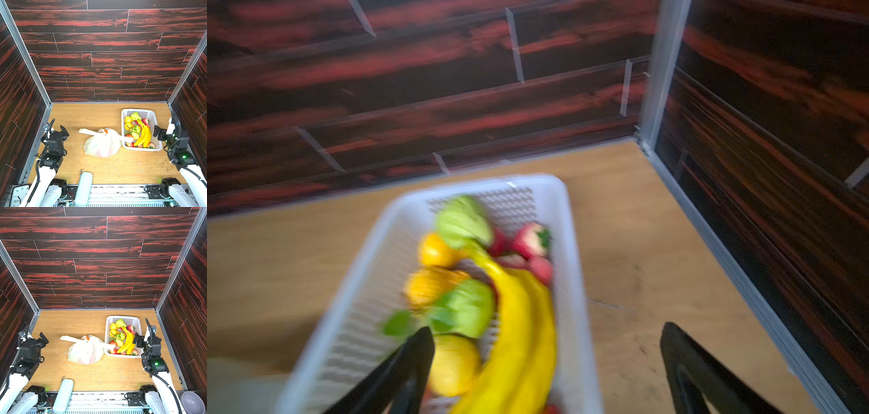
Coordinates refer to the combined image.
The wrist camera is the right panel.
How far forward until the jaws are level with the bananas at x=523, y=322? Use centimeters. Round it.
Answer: Only counting the approach direction, the bananas at x=523, y=322 is forward of the fingertip plane by 10 centimetres.
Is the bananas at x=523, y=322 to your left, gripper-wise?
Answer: Yes
